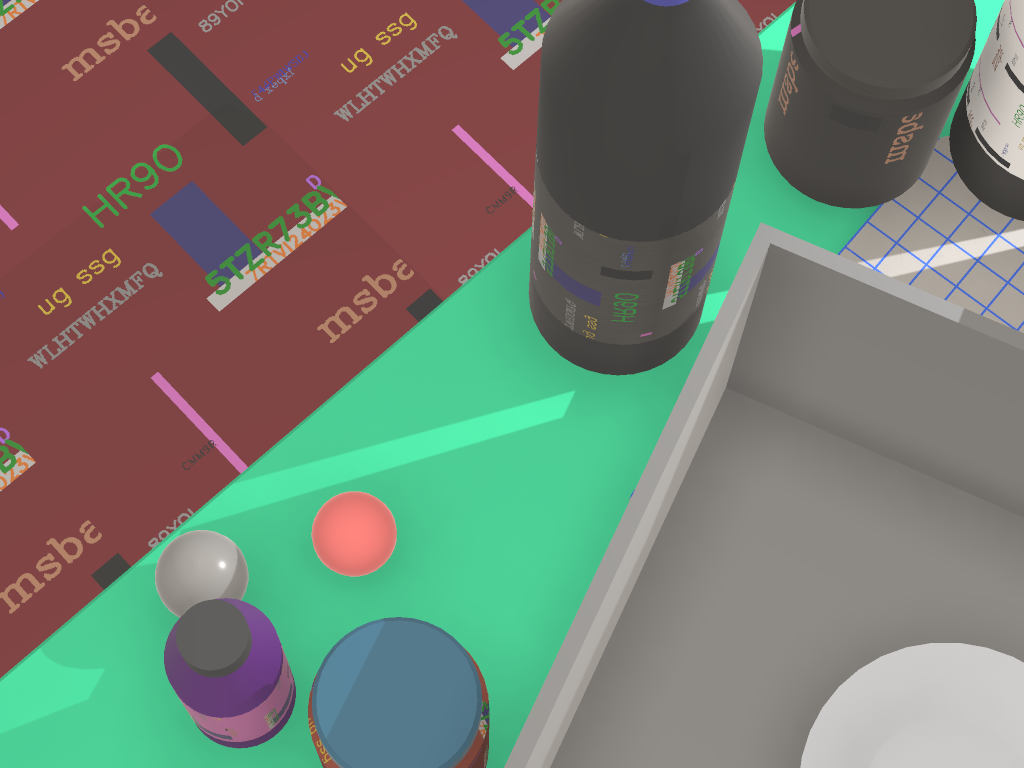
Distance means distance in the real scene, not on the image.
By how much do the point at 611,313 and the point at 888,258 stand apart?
0.17 m

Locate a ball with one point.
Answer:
(354, 533)

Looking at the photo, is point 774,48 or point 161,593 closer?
point 161,593

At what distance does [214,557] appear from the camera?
3.072ft

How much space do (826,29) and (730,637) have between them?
28.5 centimetres

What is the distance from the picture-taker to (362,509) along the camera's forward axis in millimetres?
948

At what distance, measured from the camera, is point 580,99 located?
0.80 metres

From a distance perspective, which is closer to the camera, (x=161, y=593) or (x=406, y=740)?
(x=406, y=740)

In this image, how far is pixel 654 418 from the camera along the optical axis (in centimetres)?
100.7

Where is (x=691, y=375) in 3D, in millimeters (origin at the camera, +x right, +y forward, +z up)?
(73, 833, 3)

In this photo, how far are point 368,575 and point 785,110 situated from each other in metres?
0.30

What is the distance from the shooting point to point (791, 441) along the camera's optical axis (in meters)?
1.00

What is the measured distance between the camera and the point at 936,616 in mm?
970

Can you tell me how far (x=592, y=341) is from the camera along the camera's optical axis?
98.1 cm

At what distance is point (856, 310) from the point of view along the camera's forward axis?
874 millimetres

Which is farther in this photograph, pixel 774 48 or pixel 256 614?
pixel 774 48

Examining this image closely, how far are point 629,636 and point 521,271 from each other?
19.5 cm

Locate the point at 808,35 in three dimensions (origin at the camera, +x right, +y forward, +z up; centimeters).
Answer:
(13.6, 94.4, 16.0)
